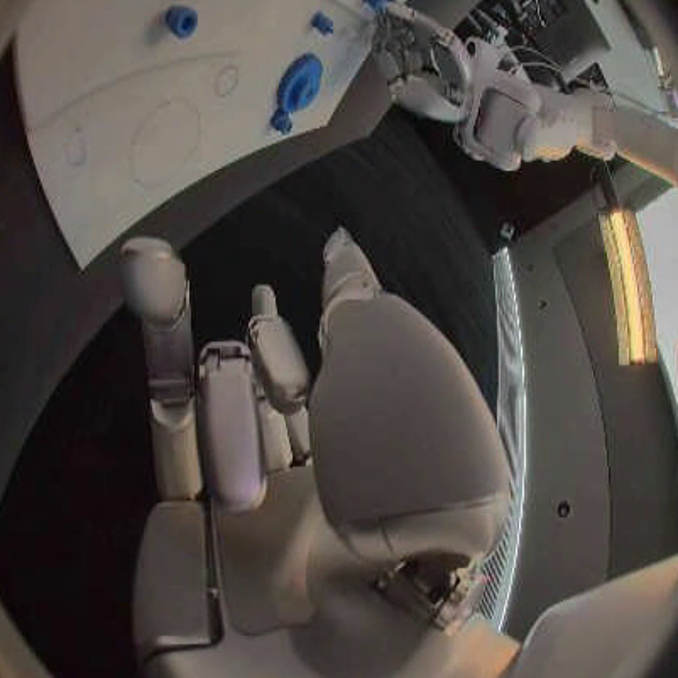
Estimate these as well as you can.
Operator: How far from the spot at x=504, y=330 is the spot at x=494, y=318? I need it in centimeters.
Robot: Approx. 14.7 cm
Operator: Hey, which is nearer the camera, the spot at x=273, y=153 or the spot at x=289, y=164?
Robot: The spot at x=273, y=153
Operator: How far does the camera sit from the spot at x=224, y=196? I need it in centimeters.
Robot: Approx. 26.0 cm
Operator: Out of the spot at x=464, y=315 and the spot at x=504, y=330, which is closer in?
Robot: The spot at x=464, y=315
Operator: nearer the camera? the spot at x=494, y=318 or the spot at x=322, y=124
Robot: The spot at x=322, y=124
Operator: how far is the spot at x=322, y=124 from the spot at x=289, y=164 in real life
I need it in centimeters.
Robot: Approx. 8.3 cm
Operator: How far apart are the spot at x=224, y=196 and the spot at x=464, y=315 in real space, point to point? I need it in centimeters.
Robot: Approx. 170.1 cm
